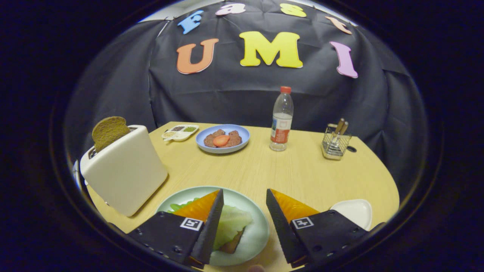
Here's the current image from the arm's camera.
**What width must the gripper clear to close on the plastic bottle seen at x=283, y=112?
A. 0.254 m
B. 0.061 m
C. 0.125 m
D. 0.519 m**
B

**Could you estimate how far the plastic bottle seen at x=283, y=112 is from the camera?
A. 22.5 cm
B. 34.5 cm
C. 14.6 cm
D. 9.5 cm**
B

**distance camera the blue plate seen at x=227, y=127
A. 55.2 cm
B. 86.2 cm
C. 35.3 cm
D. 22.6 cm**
A

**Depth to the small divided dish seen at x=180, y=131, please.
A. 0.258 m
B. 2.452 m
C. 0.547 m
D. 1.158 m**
C

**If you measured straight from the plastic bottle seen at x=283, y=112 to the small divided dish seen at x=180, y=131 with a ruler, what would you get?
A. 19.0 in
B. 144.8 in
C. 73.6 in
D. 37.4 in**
A

